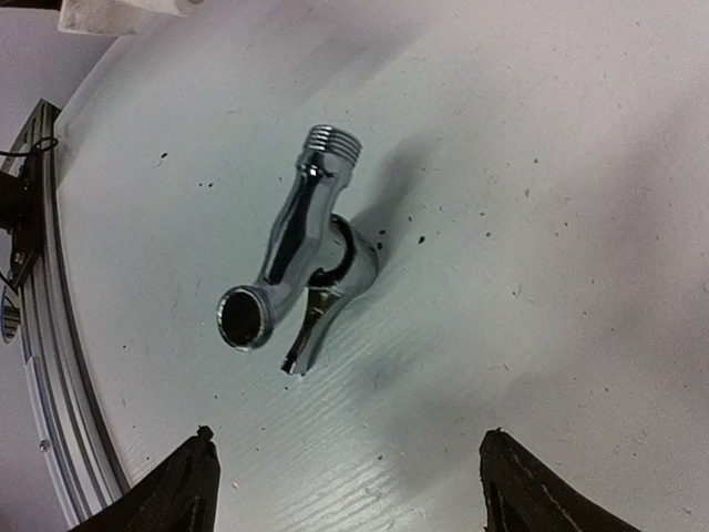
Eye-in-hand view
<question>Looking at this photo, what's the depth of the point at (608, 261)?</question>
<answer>13 cm.</answer>
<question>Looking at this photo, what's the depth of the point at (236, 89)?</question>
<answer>24 cm.</answer>
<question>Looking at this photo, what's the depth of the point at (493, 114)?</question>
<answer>16 cm.</answer>
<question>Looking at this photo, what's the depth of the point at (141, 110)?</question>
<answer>29 cm.</answer>
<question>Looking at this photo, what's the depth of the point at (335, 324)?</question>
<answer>17 cm.</answer>
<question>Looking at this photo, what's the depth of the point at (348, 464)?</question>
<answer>15 cm.</answer>
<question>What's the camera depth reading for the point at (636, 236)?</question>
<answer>12 cm.</answer>
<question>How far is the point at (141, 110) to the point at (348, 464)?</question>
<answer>33 cm.</answer>
